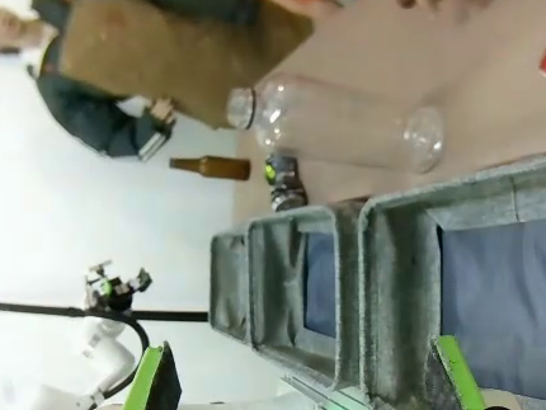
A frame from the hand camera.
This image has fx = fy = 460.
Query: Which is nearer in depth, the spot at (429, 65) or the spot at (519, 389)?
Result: the spot at (519, 389)
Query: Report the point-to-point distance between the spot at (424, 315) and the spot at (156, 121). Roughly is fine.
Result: approx. 112 cm
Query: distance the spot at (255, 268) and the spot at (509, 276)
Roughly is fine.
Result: approx. 45 cm
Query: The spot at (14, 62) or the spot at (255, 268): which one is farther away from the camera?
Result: the spot at (14, 62)
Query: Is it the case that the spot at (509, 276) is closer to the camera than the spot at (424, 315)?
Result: yes
